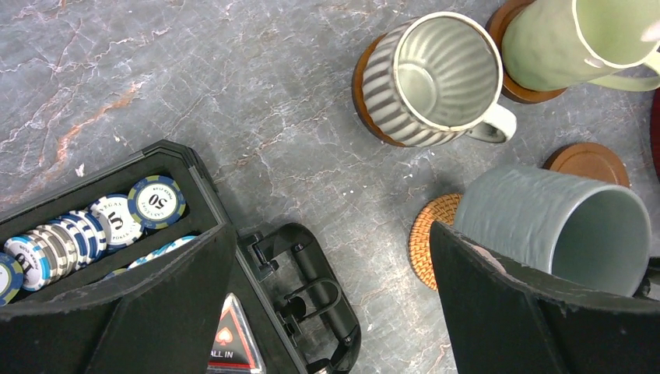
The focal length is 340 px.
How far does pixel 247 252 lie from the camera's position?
25.1cm

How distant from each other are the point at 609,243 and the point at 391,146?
0.603 ft

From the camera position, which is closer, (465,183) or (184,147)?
(184,147)

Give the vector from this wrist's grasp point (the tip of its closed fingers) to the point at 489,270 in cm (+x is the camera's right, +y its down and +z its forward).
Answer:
(4.4, 0.4, -5.7)

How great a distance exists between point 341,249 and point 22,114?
0.935 feet

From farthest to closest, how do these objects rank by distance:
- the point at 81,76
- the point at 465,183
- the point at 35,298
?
the point at 465,183 > the point at 81,76 > the point at 35,298

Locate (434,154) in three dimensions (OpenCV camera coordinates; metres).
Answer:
(0.098, -0.033, 0.333)

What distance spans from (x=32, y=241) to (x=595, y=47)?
1.562ft

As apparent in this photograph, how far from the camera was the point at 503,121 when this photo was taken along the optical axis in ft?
0.86

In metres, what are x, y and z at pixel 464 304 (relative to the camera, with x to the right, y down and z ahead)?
(0.042, 0.038, 0.110)

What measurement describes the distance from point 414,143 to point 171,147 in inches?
7.30

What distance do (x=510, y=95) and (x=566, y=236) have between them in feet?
0.51

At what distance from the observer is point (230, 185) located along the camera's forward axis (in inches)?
11.72

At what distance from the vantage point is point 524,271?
3.59 inches

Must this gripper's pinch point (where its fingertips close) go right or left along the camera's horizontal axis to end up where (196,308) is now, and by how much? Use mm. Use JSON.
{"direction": "left", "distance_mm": 42}

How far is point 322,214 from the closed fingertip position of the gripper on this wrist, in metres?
0.17

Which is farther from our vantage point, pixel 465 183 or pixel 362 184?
pixel 465 183

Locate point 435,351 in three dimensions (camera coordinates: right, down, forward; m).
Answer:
(0.101, 0.165, 0.337)

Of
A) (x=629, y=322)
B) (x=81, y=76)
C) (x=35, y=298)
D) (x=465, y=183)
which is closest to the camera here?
(x=629, y=322)

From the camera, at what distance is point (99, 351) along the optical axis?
6.2 centimetres

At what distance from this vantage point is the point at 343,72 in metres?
0.32

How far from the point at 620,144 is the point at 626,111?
0.04m

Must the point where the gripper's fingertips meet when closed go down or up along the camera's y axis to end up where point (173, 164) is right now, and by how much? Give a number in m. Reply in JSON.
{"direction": "up", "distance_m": 0.035}

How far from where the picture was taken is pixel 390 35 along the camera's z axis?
25.3cm

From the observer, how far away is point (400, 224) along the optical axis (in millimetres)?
328

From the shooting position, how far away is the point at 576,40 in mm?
254

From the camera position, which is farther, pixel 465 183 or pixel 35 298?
pixel 465 183
